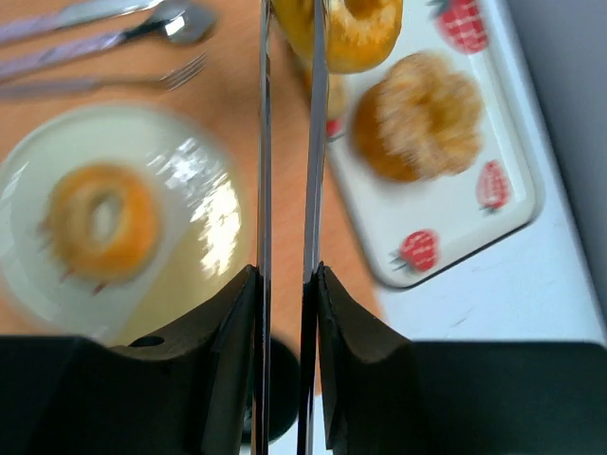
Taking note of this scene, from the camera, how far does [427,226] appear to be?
0.436 metres

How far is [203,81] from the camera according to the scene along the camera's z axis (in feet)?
1.153

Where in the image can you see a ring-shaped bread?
[365, 39]

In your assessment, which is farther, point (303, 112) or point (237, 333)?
point (303, 112)

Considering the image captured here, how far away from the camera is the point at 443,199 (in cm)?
44.5

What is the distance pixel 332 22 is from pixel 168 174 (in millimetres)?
205

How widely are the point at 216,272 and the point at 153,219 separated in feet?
0.255

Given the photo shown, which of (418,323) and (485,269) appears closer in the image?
(418,323)

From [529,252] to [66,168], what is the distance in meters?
0.540

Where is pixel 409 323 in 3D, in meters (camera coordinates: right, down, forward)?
(0.122, 0.105, 0.429)

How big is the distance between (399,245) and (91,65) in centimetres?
35.2

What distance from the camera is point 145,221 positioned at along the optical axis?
0.296 meters

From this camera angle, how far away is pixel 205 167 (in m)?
0.347

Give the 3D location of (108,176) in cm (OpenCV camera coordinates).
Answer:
(-15.2, -4.4, 28.7)

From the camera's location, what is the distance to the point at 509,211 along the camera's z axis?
474mm

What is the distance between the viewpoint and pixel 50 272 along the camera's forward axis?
0.303 meters

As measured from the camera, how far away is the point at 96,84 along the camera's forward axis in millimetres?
322

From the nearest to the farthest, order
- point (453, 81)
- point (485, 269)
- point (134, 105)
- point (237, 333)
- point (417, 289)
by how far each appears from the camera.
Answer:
point (237, 333) → point (134, 105) → point (453, 81) → point (417, 289) → point (485, 269)

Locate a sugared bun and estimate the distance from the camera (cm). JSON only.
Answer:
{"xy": [417, 114], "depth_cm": 35.1}
